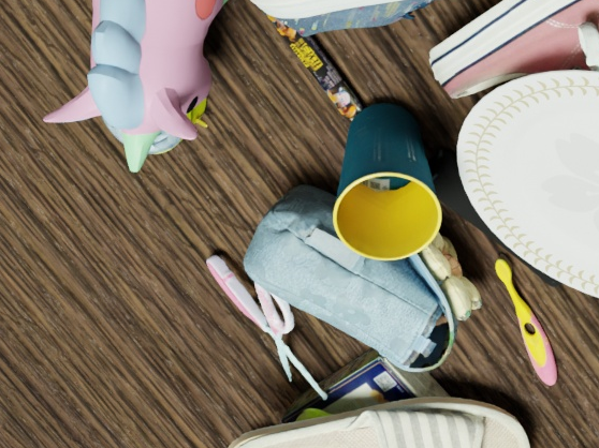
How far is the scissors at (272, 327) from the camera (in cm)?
88.8
